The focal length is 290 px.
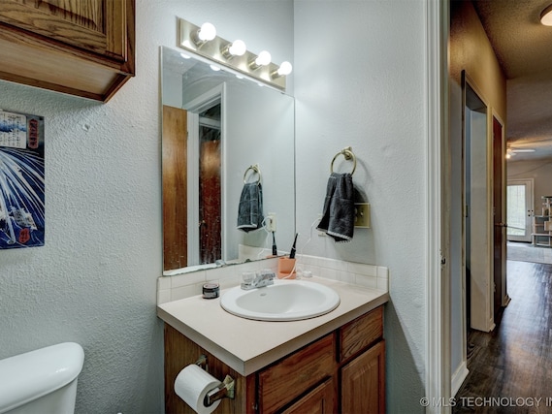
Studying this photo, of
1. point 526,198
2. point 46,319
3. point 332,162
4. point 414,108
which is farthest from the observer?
point 526,198

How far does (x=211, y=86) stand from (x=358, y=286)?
47.7 inches

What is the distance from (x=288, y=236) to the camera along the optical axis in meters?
1.69

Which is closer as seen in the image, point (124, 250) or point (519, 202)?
point (124, 250)

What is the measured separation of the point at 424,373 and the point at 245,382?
86 cm

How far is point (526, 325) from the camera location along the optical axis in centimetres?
248

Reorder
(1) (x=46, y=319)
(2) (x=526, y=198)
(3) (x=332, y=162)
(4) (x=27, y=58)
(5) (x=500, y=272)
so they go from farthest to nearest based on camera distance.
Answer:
(2) (x=526, y=198), (5) (x=500, y=272), (3) (x=332, y=162), (1) (x=46, y=319), (4) (x=27, y=58)

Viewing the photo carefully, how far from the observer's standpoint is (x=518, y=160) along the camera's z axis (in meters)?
8.07

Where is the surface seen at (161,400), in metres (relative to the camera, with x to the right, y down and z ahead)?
(-0.46, 0.79, 1.18)

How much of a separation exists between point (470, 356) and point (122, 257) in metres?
2.39

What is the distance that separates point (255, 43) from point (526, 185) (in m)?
9.73

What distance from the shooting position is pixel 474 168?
2.32m

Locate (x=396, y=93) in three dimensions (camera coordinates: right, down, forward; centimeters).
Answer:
(55, -52, 128)

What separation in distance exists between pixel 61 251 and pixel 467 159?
278 centimetres

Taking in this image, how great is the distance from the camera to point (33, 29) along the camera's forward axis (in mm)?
671

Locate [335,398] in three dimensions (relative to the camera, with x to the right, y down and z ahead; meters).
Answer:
(0.22, 0.69, 1.02)

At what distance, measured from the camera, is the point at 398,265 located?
1.27 meters

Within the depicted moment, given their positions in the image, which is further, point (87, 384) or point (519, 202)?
point (519, 202)

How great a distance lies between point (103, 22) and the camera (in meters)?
0.77

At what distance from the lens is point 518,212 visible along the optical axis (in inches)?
325

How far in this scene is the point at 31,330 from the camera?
91 cm

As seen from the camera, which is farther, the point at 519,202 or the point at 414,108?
the point at 519,202

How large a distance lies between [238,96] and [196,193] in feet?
1.90
